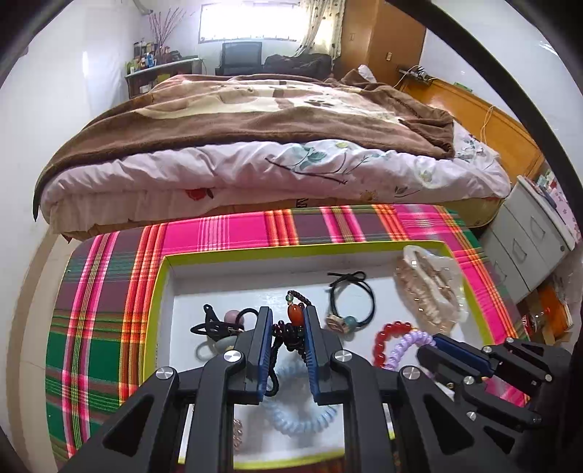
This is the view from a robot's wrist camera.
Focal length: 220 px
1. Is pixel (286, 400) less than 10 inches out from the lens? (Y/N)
Y.
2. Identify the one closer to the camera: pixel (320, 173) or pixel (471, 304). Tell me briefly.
Pixel (471, 304).
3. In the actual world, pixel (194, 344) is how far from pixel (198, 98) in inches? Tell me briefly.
~33.0 inches
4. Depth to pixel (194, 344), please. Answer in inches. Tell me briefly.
That's 5.9 inches.
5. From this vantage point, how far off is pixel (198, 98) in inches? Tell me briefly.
Its depth is about 24.5 inches.
